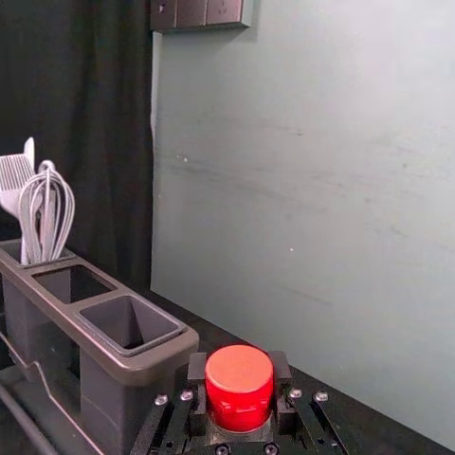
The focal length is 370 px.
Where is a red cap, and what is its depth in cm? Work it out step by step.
Position in the image: (239, 388)
Edges: (239, 344), (239, 432)
Size in pixels = 432 - 344 = 88 px
Actual size ~ 3.0 cm
Depth = focal length * actual size / size in pixels = 370 * 3.0 / 88 = 12.6 cm
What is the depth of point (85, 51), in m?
0.862
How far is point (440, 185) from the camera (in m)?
0.607
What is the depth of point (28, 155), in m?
0.348
